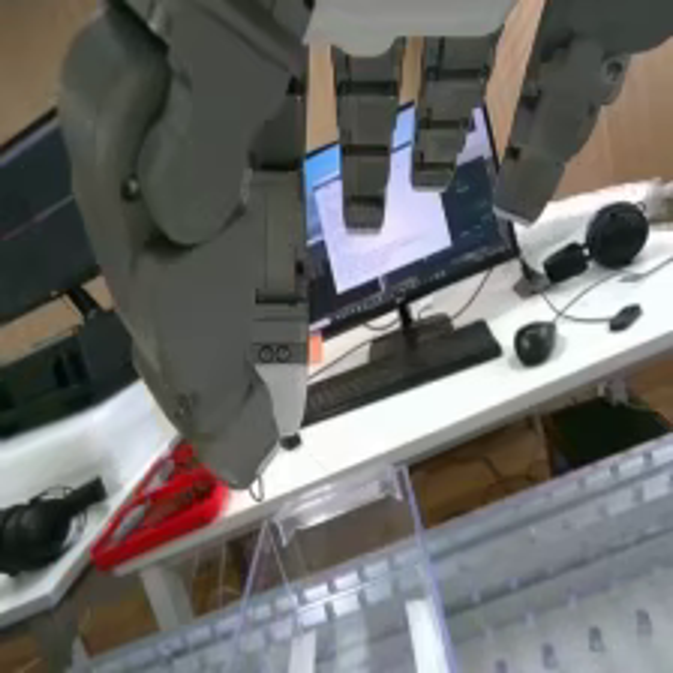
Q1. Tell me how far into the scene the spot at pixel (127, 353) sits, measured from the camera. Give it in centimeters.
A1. 104 centimeters

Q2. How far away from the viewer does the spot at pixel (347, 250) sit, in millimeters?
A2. 966 millimeters

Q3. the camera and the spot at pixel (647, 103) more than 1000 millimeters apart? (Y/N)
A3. Y

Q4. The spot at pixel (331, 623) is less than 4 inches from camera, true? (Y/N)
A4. N

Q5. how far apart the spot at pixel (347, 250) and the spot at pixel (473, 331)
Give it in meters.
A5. 0.32 meters

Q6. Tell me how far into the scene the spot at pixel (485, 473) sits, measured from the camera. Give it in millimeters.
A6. 1682 millimeters

